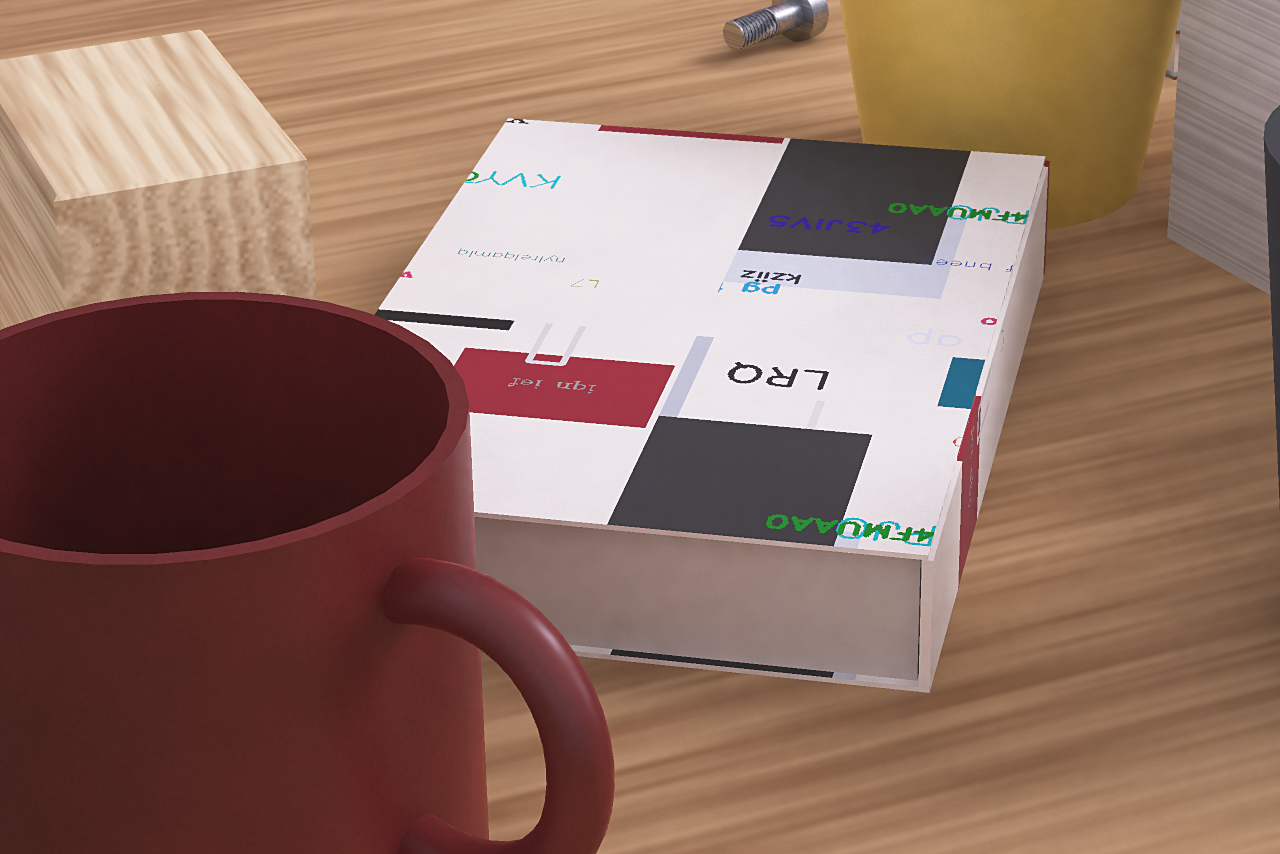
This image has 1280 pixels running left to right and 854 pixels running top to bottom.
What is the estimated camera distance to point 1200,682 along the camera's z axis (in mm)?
582

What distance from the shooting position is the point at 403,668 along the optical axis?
0.49m

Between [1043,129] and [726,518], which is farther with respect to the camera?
[1043,129]

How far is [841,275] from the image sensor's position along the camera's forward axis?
66.9cm

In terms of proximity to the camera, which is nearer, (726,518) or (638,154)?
(726,518)

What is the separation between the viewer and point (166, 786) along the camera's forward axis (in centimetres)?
48.0

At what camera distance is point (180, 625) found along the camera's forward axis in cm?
46.7

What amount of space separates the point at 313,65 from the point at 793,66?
125 mm

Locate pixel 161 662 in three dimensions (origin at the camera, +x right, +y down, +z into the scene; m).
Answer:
(-0.068, 0.034, 0.470)

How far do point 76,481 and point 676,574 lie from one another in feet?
0.35

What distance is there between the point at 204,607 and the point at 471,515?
56 millimetres

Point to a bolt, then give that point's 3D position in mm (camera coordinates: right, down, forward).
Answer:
[778,22], at (36, -105, 853)

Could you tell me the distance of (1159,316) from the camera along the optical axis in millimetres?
714

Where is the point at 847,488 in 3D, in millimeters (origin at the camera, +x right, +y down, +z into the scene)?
(37, 11, 589)

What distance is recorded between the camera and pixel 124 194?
62.4 cm

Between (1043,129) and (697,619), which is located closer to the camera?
(697,619)

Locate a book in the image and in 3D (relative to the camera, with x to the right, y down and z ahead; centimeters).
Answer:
(733,385), at (1.8, -0.8, 62.6)

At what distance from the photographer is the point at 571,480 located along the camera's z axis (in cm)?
59.3

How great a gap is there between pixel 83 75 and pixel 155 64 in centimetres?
1.5
